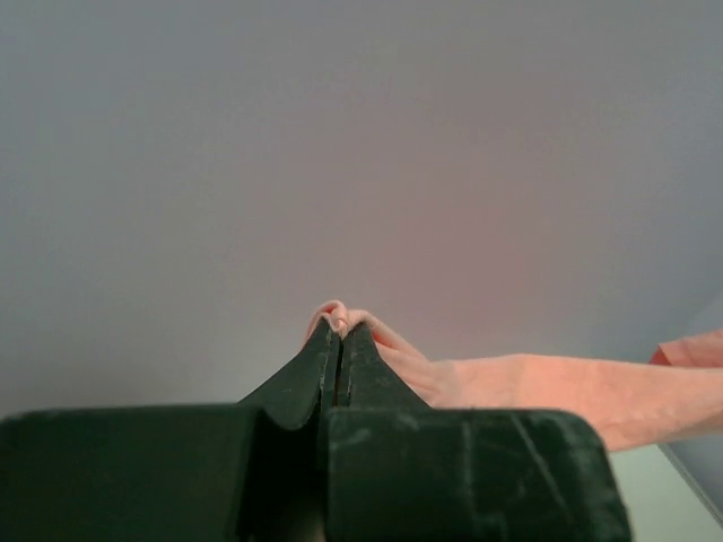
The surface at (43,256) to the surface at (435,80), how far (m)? 0.419 m.
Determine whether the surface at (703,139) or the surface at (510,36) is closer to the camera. The surface at (510,36).
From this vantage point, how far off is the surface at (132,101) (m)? 0.358 m.
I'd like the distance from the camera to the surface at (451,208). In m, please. 0.507 m.
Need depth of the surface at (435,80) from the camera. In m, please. 0.398 m.
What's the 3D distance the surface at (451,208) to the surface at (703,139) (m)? 0.308 m.
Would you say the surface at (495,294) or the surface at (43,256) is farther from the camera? The surface at (495,294).
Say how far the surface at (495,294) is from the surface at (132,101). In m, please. 0.495 m.
